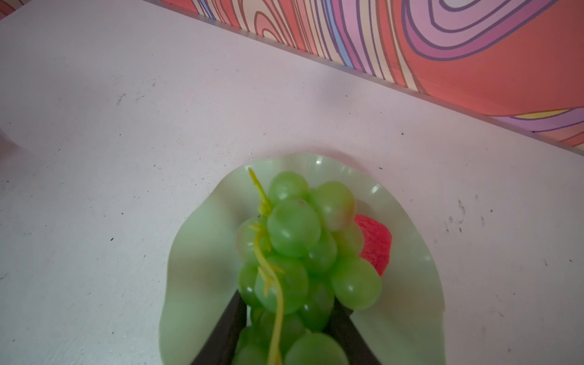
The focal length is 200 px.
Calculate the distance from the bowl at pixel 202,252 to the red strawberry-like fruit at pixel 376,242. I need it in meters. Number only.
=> 0.152
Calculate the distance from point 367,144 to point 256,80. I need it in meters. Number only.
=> 0.201
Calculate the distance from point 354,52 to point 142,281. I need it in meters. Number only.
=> 0.446
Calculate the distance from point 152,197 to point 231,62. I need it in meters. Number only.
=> 0.243
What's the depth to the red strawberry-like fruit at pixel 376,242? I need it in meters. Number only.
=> 0.162
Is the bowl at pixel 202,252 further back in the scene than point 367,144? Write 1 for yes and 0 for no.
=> 0
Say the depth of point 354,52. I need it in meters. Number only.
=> 0.365
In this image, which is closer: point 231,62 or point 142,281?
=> point 142,281
